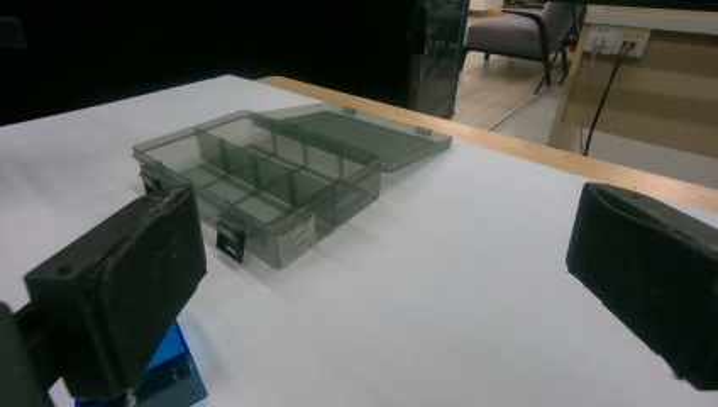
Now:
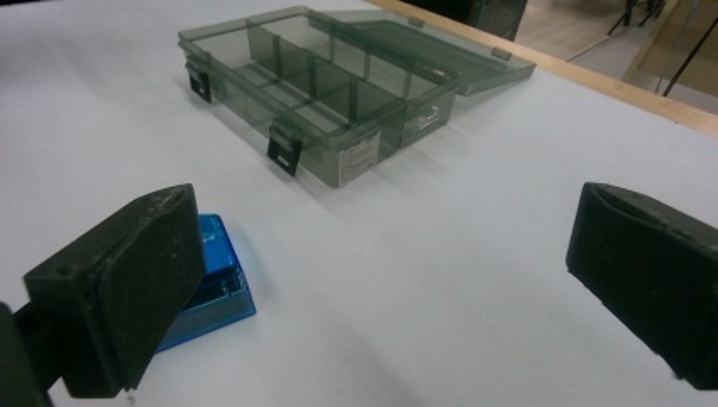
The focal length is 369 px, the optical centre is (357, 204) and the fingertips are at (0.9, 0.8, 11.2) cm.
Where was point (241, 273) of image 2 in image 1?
[190, 360]
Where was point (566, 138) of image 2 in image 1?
[482, 198]
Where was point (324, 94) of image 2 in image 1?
[267, 184]
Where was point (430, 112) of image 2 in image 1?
[359, 192]
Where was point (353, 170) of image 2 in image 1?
[293, 251]
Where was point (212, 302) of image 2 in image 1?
[163, 391]
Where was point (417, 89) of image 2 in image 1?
[350, 170]
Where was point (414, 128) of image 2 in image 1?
[346, 206]
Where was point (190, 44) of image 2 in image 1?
[143, 156]
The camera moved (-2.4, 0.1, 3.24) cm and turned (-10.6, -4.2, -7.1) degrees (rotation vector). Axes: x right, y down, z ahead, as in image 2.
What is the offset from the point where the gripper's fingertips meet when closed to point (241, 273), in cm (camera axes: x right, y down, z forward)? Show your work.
In image 1: (190, 360)
Lens distortion: small, but the point shifts too little to triangulate reliably
Estimated depth ≈ 16.6 cm
Right of the camera = (x − centre x) × depth / focal length = (241 − 357) × 16.6 / 369 = -5.2 cm
Down from the camera = (y − centre y) × depth / focal length = (273 − 204) × 16.6 / 369 = 3.1 cm
From the fingertips = (right, down, depth) − fingertips = (-5.2, 3.1, 16.6) − (0.9, 0.8, 11.2) = (-6.1, 2.3, 5.4) cm
Would closing now pinch that exact spot? no
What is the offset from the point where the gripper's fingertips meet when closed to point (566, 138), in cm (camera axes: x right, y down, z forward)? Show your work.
In image 1: (482, 198)
Lens distortion: small
Without the rotation = (482, 198) rotated by (10.6, 4.2, 7.1) degrees = (519, 146)
Parallax in x = 519 − 566 = -47 px
Pixels from centre = 519 − 357 = 162 px
Depth = (focal length × move right − pixels from centre × move ahead) / parallax = (369 × (-2.4) − 162 × 3.24) / (-47) = (-885.6 − 524.88) / (-47) = -1410.48 / (-47) = 30.0 cm
Right of the camera ≈ 17.2 cm
Down from the camera ≈ -5.4 cm
From the fingertips = (right, down, depth) − fingertips = (17.2, -5.4, 30.0) − (0.9, 0.8, 11.2) = (16.3, -6.2, 18.8) cm
Would closing now pinch that exact spot? no
